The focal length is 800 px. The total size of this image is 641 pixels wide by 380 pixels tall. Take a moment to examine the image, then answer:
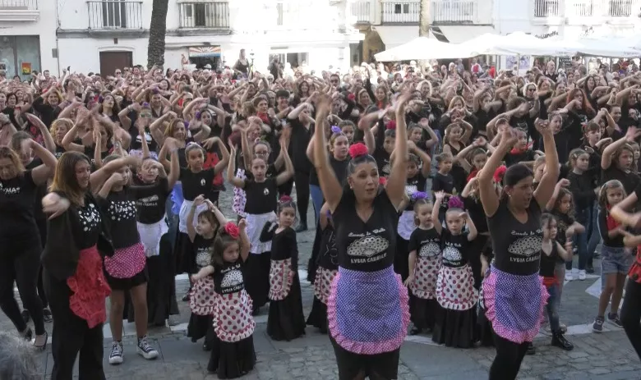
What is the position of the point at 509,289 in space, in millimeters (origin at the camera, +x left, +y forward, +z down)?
(-1248, 5289, 655)

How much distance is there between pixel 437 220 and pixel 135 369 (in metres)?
2.86

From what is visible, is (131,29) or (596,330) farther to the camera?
(131,29)

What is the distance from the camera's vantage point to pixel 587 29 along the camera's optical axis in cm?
4097

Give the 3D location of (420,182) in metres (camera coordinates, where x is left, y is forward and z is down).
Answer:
(-1.08, 8.65, -0.08)

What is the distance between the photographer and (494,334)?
536cm

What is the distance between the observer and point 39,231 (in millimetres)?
6898

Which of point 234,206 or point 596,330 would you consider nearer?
point 596,330

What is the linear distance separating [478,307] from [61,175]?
12.3 feet

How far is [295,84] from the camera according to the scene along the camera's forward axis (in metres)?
14.3

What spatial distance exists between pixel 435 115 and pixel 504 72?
4300 millimetres

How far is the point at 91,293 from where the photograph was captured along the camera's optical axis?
17.7 feet

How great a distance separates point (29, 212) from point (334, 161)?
301 centimetres

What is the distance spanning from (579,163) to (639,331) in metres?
3.50

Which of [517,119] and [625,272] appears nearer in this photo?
[625,272]

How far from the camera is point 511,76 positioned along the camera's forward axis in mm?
19500

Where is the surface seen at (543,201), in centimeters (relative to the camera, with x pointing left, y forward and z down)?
(-150, 538, 8)

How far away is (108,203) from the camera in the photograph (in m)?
6.37

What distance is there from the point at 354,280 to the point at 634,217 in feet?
5.88

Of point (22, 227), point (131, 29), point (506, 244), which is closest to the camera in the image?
point (506, 244)

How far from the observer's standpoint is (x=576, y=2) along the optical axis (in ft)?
141

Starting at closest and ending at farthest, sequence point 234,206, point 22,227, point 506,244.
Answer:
point 506,244, point 22,227, point 234,206

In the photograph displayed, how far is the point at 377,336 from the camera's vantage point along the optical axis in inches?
189
